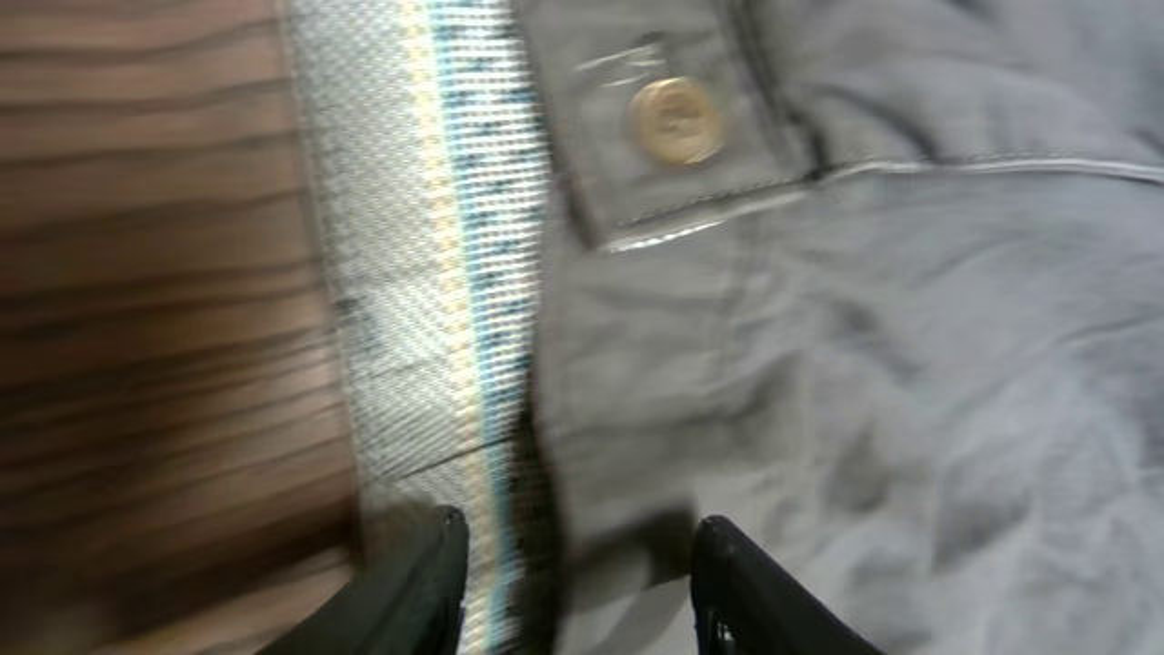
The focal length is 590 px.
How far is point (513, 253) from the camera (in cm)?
10.8
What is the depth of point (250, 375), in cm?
9.1
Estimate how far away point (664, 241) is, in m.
0.12
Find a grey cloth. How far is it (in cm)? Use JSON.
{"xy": [855, 372], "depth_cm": 13.9}
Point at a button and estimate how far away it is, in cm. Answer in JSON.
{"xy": [677, 119], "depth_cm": 12.0}
